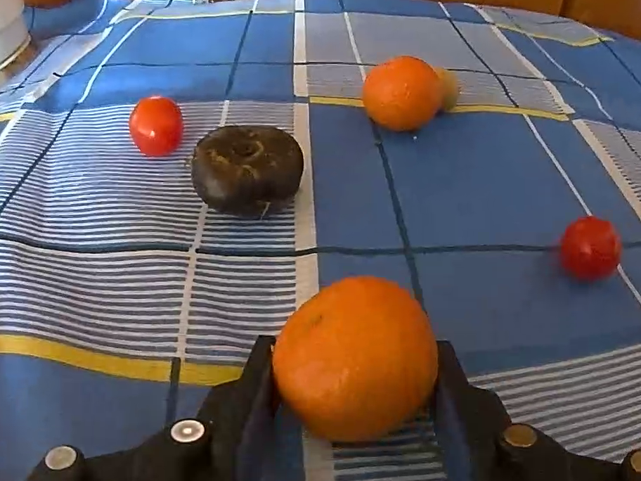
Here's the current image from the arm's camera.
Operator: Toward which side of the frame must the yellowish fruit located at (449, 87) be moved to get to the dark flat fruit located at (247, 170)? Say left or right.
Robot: Left.
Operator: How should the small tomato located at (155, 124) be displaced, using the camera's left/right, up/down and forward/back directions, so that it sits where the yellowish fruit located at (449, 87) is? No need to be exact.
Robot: 14 cm to the right, 3 cm up, 5 cm forward.
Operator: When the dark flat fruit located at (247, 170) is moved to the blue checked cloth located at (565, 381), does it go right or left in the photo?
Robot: Right.
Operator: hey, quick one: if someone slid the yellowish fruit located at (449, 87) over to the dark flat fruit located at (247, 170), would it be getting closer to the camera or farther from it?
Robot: Closer.
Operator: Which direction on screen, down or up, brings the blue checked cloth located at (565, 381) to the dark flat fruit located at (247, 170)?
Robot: Up.
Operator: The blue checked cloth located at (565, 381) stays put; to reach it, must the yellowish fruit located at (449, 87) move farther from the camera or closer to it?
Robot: Closer.
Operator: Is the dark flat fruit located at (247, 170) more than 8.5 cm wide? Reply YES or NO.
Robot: NO.
